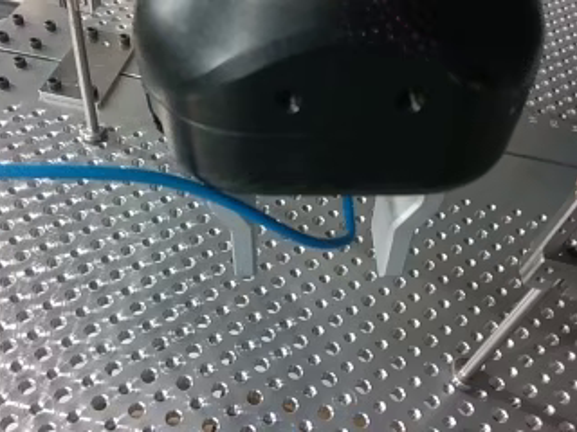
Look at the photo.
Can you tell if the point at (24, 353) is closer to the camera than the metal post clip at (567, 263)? No
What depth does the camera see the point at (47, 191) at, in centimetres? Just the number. 37.7
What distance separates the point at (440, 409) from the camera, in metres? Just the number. 0.313
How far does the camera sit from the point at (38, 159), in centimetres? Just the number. 39.5
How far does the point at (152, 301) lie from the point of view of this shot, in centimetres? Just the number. 33.2
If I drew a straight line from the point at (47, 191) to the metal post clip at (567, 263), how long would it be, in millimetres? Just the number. 320
